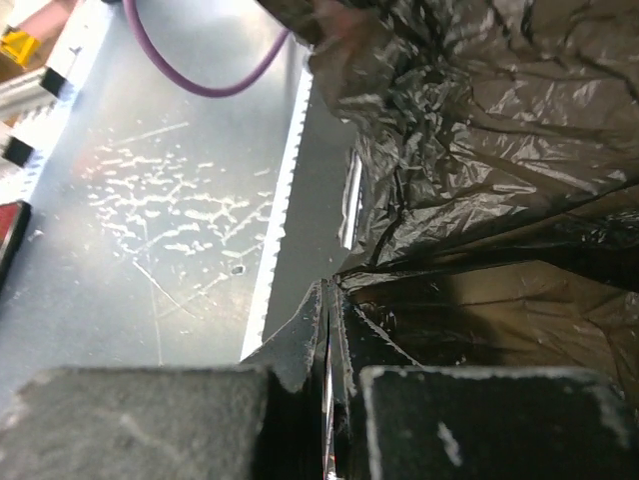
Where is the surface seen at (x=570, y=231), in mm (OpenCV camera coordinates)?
(111, -4, 186)

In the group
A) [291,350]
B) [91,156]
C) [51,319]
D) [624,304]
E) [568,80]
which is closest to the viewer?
[291,350]

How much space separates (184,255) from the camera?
335 mm

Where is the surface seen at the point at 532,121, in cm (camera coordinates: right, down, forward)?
(10.8, -6.0, 21.3)

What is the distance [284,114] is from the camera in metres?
0.348

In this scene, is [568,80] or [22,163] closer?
[568,80]

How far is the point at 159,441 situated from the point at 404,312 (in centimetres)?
18.8

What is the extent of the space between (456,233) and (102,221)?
13.27 inches

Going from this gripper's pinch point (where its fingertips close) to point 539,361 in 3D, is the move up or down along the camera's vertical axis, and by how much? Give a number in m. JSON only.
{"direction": "down", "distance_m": 0.035}

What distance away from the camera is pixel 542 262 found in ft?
0.633

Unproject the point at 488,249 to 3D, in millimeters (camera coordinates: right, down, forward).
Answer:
(79, 4, 197)

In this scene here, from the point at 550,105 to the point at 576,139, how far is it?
0.025 metres

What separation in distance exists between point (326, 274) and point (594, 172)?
0.151 meters

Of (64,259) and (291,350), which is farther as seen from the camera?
(64,259)

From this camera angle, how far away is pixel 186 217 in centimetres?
35.2

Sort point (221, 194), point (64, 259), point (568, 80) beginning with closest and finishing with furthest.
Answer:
point (568, 80) < point (221, 194) < point (64, 259)

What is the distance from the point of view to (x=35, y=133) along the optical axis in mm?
558

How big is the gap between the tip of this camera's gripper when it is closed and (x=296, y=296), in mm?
124

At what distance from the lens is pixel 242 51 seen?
0.415 m

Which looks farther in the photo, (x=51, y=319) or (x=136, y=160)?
(x=136, y=160)

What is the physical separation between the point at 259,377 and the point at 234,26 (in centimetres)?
47.2

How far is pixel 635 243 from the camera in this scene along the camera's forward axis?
17.9 centimetres

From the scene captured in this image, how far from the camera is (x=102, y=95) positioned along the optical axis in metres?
0.514

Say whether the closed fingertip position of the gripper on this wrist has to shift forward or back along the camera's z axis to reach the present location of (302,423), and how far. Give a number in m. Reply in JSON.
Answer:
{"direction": "back", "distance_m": 0.100}

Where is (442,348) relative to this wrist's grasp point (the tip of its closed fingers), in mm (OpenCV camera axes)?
(54, 34, 50)

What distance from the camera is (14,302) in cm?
41.8

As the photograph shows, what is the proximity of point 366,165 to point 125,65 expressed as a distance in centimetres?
39.2
